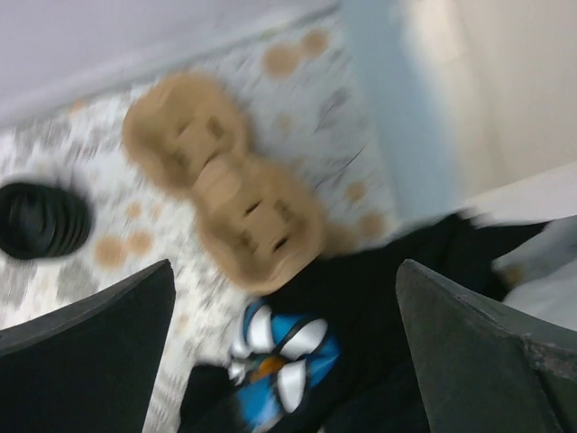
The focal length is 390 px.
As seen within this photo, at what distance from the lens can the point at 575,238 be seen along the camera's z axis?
36.4 cm

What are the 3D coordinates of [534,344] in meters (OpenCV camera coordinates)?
(0.044, 0.023, 0.070)

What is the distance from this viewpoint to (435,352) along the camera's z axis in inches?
4.37

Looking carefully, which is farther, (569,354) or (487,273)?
(487,273)

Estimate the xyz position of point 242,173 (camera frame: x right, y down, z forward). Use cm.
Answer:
(-4.2, -3.9, 35.5)

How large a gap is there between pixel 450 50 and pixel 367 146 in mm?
127

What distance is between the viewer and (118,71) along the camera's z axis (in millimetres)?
455

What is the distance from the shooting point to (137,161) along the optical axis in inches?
14.22

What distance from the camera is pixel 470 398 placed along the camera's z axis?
90mm

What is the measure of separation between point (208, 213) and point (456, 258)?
22.9 centimetres

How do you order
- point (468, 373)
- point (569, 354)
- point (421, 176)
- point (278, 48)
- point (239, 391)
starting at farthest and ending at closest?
1. point (278, 48)
2. point (421, 176)
3. point (239, 391)
4. point (468, 373)
5. point (569, 354)

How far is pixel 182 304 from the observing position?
43.7 cm

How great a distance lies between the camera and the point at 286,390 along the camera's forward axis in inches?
13.56

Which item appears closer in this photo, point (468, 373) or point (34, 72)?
point (468, 373)

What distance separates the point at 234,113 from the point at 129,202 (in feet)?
0.602

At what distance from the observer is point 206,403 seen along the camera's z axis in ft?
1.321

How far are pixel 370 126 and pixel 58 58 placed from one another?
337 mm

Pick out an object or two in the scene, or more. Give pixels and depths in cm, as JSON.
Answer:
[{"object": "blue-and-white ball", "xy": [283, 356], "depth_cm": 35.6}]
